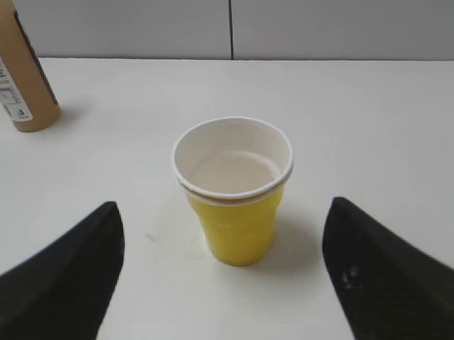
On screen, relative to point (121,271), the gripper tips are higher.
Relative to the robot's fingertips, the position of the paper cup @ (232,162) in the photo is higher.
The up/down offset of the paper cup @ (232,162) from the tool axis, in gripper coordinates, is 1.1 in down.
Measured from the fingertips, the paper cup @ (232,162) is 4.7 in away.
